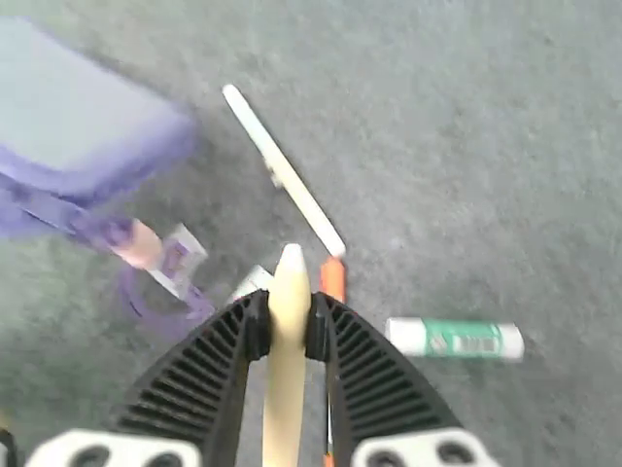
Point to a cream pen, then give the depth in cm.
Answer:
(289, 276), 12.6 cm

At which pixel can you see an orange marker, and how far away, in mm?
[332, 276], 285 mm

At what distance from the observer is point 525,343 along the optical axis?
0.937 ft

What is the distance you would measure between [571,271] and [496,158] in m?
0.095

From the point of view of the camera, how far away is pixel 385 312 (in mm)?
289

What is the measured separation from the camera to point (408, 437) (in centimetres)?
7.8

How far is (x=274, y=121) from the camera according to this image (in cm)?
32.7

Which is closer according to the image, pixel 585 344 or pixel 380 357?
pixel 380 357

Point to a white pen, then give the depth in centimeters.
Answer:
[283, 179], 30.8 centimeters

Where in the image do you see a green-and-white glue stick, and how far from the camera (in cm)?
(456, 339), 26.8 cm

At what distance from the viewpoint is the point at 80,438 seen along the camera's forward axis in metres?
0.071

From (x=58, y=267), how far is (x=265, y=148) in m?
0.159

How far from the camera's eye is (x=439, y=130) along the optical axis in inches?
12.96

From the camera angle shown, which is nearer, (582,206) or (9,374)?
(9,374)

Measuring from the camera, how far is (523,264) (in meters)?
0.301

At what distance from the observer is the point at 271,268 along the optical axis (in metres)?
0.295

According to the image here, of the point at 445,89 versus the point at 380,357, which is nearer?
the point at 380,357

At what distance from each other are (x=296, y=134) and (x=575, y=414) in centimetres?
26.1

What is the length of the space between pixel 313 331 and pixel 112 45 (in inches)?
12.53

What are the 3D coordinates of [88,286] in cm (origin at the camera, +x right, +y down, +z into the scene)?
(-15.1, 3.4, 28.7)

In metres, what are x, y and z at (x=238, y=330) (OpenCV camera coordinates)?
(-0.021, 0.025, 0.113)
